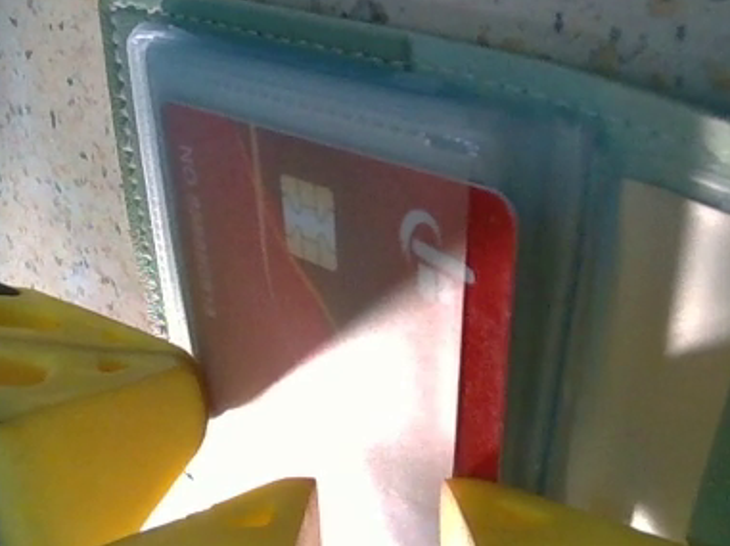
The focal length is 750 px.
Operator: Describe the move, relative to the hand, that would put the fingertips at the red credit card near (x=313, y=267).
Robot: 9 mm left, then 26 mm up, then 17 mm forward
